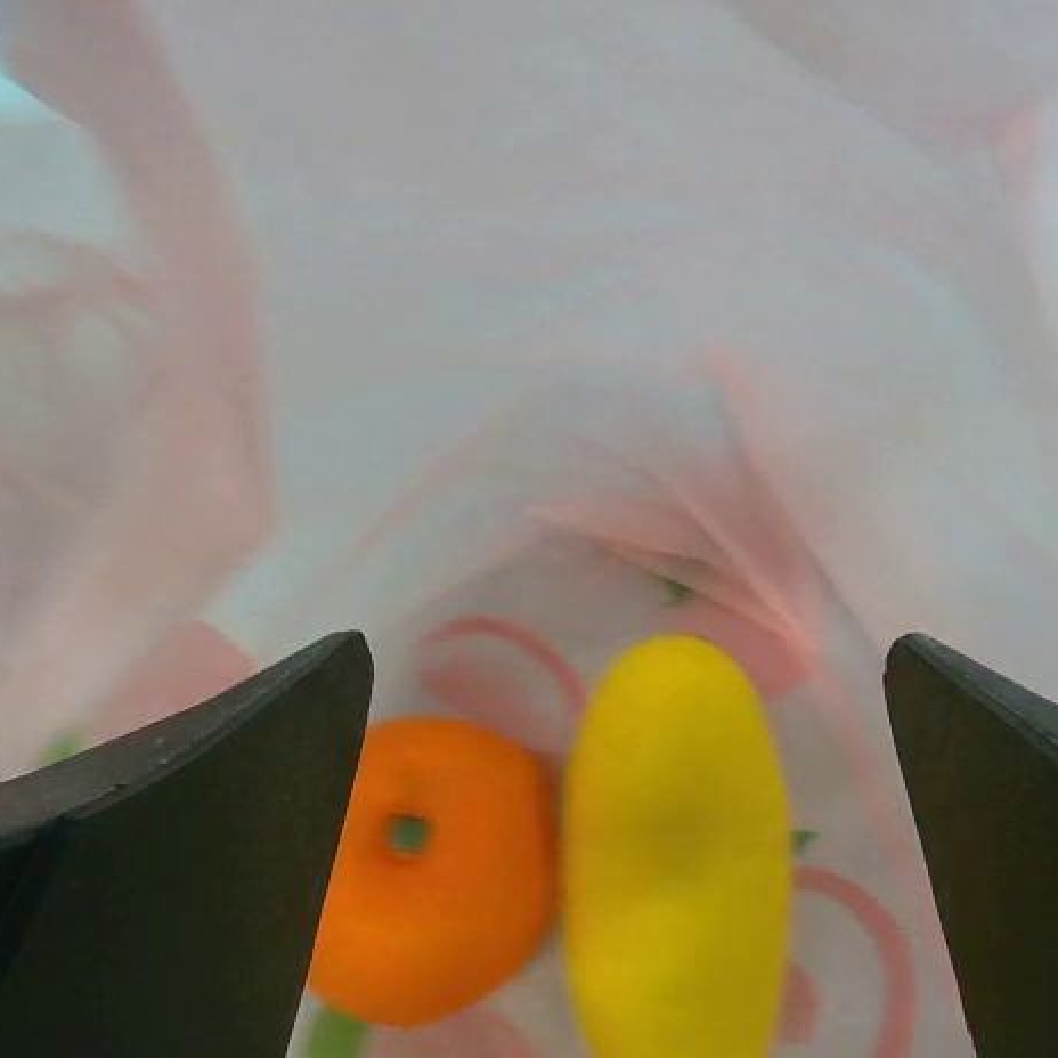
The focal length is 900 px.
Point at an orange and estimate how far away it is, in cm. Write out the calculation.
Pixel: (443, 890)
Opposite edges: (411, 1025), (484, 728)
Size in pixels = √((484 - 411)² + (1025 - 728)²) = 306 px
True size ≈ 7.6 cm
Depth = focal length · true size / size in pixels = 900 · 7.6 / 306 = 22.4 cm
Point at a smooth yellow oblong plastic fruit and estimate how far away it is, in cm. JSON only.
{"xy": [655, 979], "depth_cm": 20.1}
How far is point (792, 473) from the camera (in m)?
0.303
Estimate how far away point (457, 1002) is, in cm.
22.4
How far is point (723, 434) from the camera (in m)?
0.307
